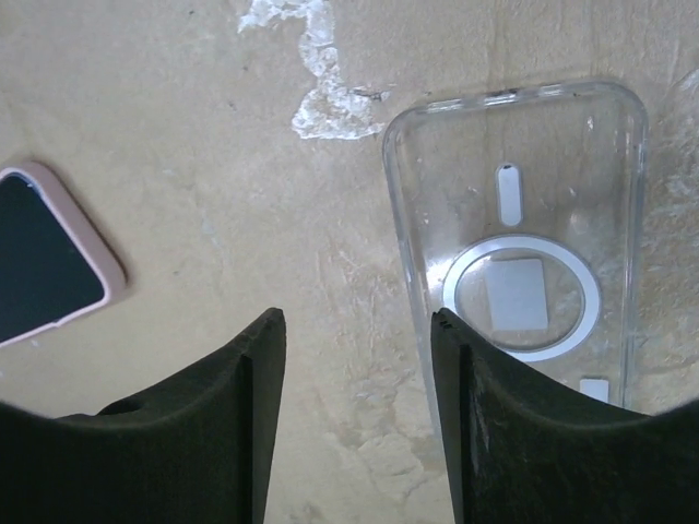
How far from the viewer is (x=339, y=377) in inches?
8.92

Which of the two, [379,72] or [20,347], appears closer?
[379,72]

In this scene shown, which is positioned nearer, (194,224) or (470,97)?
(470,97)

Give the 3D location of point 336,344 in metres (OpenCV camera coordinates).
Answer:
(-0.006, 0.038, 0.216)

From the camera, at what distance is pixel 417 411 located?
0.220 metres

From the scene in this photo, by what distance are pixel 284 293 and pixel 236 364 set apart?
0.376 ft

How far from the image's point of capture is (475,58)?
139 mm

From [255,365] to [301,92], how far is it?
101mm

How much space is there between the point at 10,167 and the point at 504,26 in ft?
0.709

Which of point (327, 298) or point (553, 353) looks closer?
point (553, 353)

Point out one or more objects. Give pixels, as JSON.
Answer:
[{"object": "ring", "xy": [519, 251]}]

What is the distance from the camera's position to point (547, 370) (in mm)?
184

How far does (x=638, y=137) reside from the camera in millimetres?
134

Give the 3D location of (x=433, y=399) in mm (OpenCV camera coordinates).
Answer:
(38, 62, 213)

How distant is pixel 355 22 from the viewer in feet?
0.478

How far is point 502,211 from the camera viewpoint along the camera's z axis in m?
0.159

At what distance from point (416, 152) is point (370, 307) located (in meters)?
0.070

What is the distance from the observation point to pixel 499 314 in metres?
0.179
